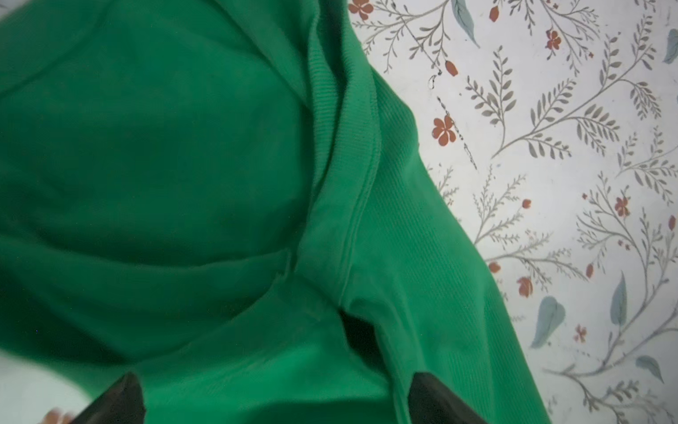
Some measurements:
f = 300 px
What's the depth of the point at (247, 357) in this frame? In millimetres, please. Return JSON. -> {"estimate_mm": 118}
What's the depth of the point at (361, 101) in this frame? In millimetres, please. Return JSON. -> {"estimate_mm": 150}
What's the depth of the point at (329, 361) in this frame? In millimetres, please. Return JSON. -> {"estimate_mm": 133}
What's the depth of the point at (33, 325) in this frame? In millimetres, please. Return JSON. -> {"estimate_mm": 98}
